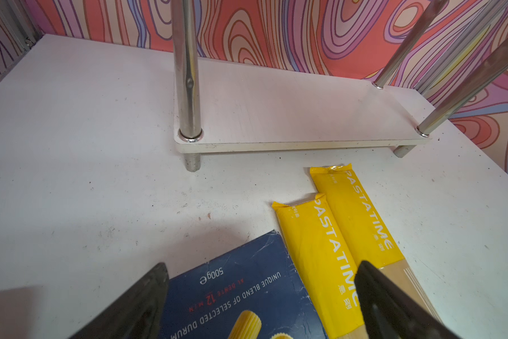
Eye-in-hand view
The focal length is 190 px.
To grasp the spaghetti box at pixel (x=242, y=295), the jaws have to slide left.
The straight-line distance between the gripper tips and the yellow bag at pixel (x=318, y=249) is 16.7cm.
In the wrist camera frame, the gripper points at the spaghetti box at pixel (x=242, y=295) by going down.
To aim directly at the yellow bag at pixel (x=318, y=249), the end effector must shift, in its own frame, down.
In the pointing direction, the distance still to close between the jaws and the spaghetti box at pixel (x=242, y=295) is 3.1cm.
